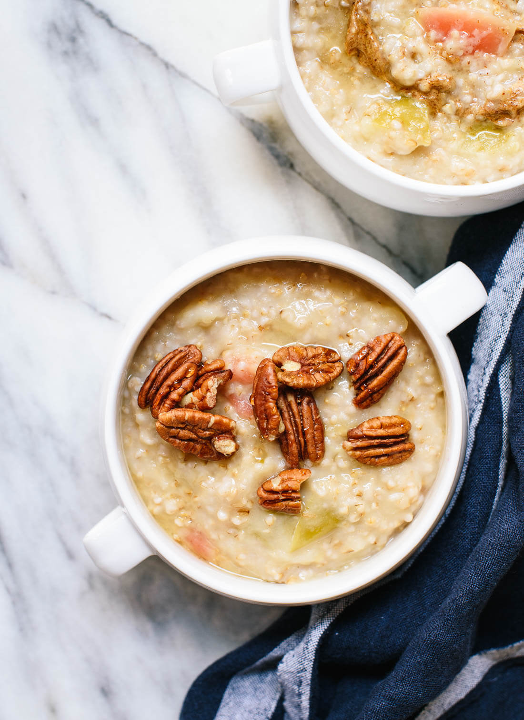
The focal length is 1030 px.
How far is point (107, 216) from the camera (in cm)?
40.2
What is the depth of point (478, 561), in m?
0.374
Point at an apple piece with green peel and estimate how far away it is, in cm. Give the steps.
Location: (397, 124)
Opposite edges: (362, 119), (429, 130)
Size in pixels = √((429 - 362)² + (130 - 119)²) = 68 px
Physical size ≈ 2.4 cm
Distance from the camera = focal length × physical size / size in pixels = 1030 × 2.4 / 68 = 36.4 cm
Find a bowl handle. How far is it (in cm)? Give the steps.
Location: (451, 297)
Opposite edges: (428, 312), (478, 278)
Size in pixels = √((478 - 428)² + (312 - 278)²) = 60 px
Physical size ≈ 2.1 cm
Distance from the camera = focal length × physical size / size in pixels = 1030 × 2.1 / 60 = 36.0 cm
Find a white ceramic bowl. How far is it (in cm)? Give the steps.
Location: (432, 322)
Opposite edges: (109, 573), (467, 268)
Size in pixels = √((467 - 109)² + (573 - 268)²) = 470 px
Physical size ≈ 16.1 cm
Distance from the camera = focal length × physical size / size in pixels = 1030 × 16.1 / 470 = 35.3 cm
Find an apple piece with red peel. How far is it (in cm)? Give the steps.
Location: (468, 28)
Opposite edges: (417, 15), (512, 38)
Size in pixels = √((512 - 417)² + (38 - 15)²) = 98 px
Physical size ≈ 3.4 cm
Distance from the camera = focal length × physical size / size in pixels = 1030 × 3.4 / 98 = 35.7 cm
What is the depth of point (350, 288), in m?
0.359
